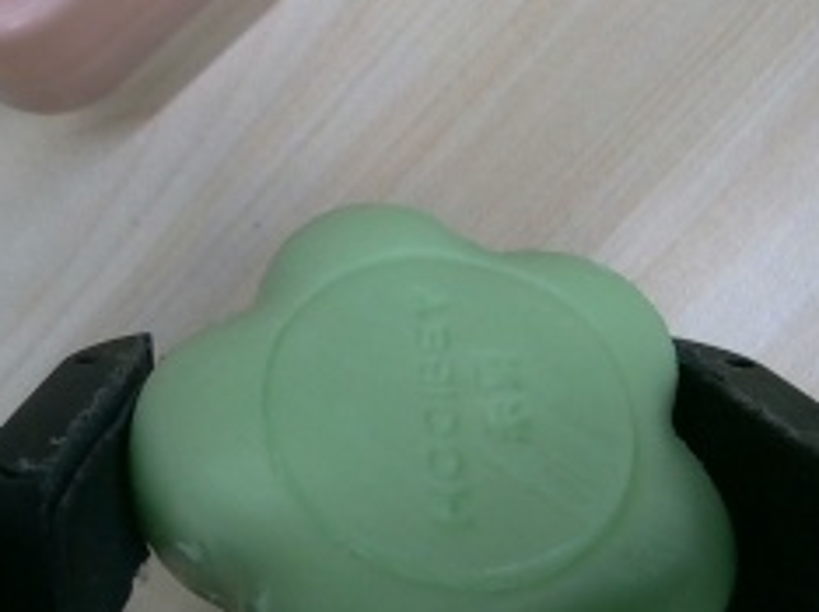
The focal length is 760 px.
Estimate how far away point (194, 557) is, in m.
0.074
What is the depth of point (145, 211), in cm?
16.1
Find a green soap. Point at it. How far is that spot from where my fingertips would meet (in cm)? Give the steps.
Where the fingertips would meet: at (401, 390), depth ≈ 11.4 cm
Green soap: at (425, 494), depth ≈ 7.2 cm
Forward = object depth − fingertip depth = 7.2 − 11.4 = -4.2 cm
Right of the fingertips ≈ -0.1 cm
Down from the fingertips ≈ 0.7 cm
Straight-line distance = √(forward² + right² + down²) = √((-4.2)² + (-0.1)² + 0.7²) = 4.3 cm
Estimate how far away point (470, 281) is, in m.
0.083
